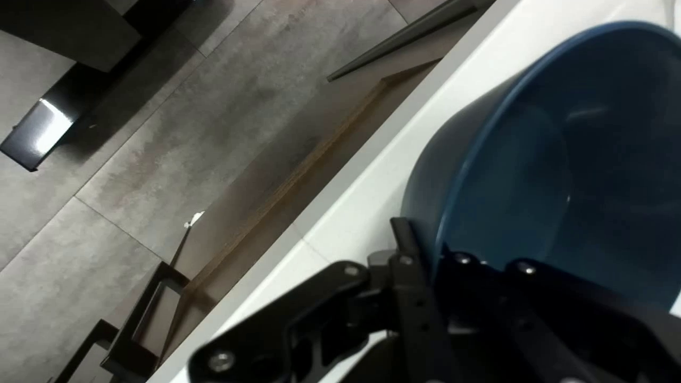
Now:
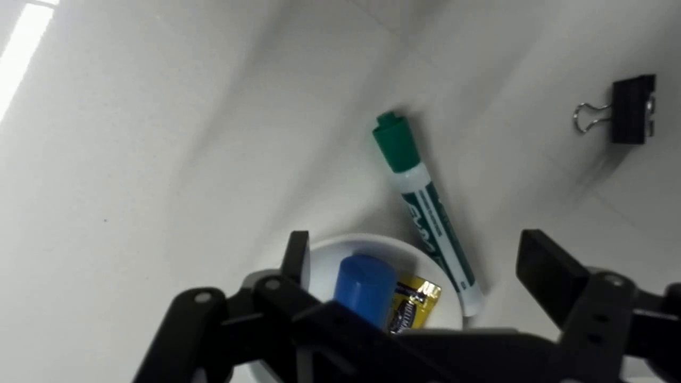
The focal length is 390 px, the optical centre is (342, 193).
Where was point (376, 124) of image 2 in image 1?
out of view
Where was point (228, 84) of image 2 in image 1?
out of view
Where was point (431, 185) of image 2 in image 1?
out of view
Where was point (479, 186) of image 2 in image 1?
out of view
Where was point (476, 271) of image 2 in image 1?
out of view
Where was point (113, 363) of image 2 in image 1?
out of view
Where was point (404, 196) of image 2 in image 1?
out of view
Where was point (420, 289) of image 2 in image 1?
out of view
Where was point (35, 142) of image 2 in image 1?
out of view
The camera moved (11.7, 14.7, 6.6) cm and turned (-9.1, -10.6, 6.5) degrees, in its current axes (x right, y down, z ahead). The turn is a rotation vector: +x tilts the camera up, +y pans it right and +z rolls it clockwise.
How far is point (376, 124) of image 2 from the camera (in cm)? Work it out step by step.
In image 1: out of view, so can't triangulate
Depth ≈ 19.7 cm
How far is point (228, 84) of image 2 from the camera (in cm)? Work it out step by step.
In image 1: out of view, so can't triangulate
Depth ≈ 18.4 cm
